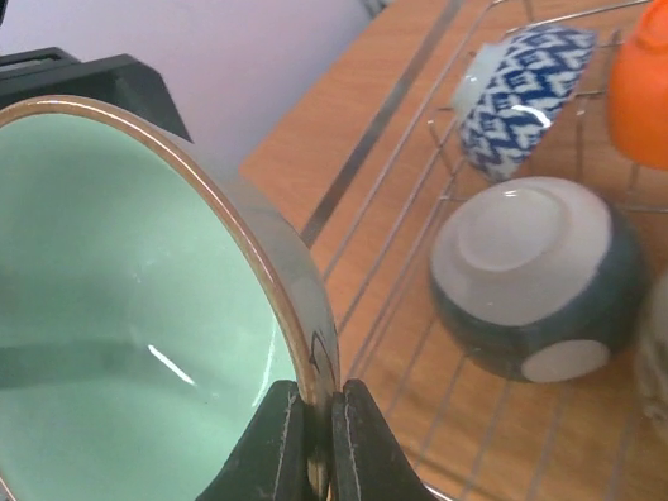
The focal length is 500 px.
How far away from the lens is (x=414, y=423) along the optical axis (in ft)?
1.044

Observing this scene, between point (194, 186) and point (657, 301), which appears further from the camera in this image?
point (657, 301)

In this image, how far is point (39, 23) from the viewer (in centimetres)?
54.2

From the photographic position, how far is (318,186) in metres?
0.541

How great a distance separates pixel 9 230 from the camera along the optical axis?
132 mm

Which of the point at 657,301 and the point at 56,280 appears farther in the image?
the point at 657,301

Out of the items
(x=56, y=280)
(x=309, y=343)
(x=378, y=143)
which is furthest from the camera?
(x=378, y=143)

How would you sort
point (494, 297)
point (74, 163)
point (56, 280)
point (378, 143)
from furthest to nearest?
1. point (378, 143)
2. point (494, 297)
3. point (56, 280)
4. point (74, 163)

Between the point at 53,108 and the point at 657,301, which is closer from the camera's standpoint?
the point at 53,108

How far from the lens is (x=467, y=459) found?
0.287 meters

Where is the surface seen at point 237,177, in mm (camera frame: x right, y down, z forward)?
(-20, -15, 99)

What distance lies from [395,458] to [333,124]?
22.44 inches

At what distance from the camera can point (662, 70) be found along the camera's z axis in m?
0.241

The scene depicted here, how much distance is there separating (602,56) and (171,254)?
0.423 m

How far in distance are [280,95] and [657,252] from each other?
574mm

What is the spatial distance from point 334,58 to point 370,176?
0.366 m

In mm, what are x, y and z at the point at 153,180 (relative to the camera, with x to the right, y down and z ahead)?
(-46, -18, 124)

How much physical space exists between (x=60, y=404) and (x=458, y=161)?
1.205 feet

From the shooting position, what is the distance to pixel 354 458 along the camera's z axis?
0.064m

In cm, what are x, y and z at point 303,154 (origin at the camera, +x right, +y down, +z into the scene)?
(-3.8, -11.6, 60.1)

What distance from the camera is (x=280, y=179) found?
1.955 feet

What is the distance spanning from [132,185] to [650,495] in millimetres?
258

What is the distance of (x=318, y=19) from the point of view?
2.431ft
